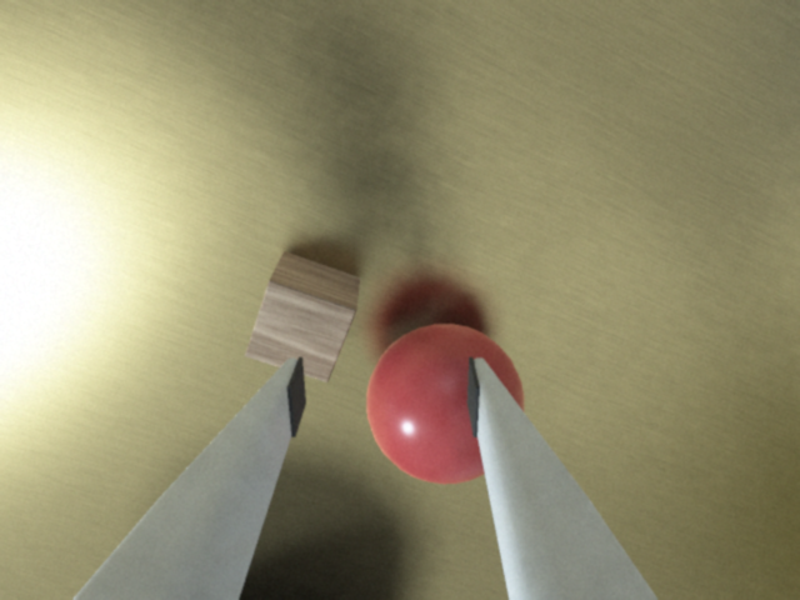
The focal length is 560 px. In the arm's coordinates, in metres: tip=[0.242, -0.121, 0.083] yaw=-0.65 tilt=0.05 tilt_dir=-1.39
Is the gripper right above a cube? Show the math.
Cube: at (304, 315)
Going straight down, the gripper lands at: (385, 307)
Offset right in the image ~ -0.027 m
Offset up in the image ~ 0.011 m
Image right, in the arm's axes = (cos(yaw), sin(yaw)) = (cos(-0.65), sin(-0.65)) = (0.796, -0.605)
Image up, in the arm's axes = (-sin(yaw), cos(yaw)) = (0.605, 0.796)
Move = offset right * image right + offset up * image up = -0.027 * (0.796, -0.605) + 0.011 * (0.605, 0.796) = (-0.015, 0.025) m
New position = tip + move = (0.242, -0.121) + (-0.015, 0.025) = (0.227, -0.096) m
Distance to move = sqrt((-0.015)**2 + 0.025**2) = 0.029 m
Lined up (within 0.02 m)? 0.029 >= 0.02, so no
